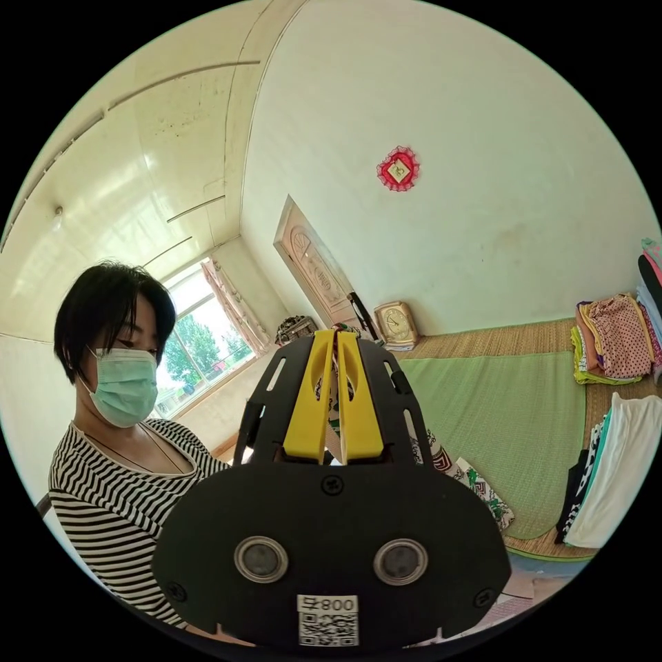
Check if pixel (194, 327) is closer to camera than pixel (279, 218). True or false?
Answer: false
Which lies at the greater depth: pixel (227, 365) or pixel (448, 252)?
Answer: pixel (227, 365)
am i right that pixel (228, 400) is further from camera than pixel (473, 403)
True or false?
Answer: true
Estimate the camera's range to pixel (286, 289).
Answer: 2.87 m
